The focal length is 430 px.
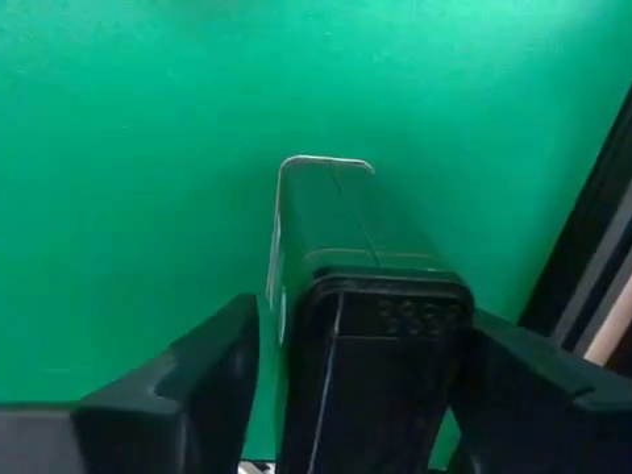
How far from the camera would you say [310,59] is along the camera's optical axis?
0.417 ft

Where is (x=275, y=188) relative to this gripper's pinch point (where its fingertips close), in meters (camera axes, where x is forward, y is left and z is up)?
(0.034, 0.022, 0.035)

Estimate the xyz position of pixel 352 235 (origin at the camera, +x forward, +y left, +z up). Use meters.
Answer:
(0.089, -0.007, 0.000)

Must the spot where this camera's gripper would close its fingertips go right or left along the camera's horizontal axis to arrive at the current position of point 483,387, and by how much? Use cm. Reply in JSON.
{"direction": "right", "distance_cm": 2.3}

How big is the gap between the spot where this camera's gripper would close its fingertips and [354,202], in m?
0.028

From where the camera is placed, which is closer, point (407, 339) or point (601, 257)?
point (407, 339)

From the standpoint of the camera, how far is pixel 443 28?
12.8 cm

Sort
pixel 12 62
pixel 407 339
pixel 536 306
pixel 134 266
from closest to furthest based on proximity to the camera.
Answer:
1. pixel 407 339
2. pixel 12 62
3. pixel 134 266
4. pixel 536 306

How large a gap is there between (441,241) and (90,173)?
12.4cm

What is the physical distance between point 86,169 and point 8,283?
0.175ft

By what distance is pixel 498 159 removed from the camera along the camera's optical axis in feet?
0.491

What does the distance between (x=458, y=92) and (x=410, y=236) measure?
69 mm

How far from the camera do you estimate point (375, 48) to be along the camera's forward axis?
128 mm

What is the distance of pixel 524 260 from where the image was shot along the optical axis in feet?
0.558

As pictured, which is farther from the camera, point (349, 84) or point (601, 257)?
point (601, 257)

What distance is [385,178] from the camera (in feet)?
0.483

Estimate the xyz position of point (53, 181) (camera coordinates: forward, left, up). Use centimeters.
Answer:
(13.3, 8.3, 1.8)

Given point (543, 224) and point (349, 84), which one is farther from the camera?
point (543, 224)

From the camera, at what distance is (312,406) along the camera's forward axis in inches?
3.09

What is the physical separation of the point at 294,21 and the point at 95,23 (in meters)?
0.055

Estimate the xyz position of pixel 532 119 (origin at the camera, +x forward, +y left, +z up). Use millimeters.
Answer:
(144, -73, 40)

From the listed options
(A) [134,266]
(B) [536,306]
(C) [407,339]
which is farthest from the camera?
(B) [536,306]

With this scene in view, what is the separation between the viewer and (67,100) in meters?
0.123

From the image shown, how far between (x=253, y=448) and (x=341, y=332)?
15.3 cm

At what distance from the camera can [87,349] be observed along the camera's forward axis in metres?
0.163

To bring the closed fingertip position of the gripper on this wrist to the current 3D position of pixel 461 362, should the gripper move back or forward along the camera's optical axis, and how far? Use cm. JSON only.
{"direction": "back", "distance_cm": 2.4}
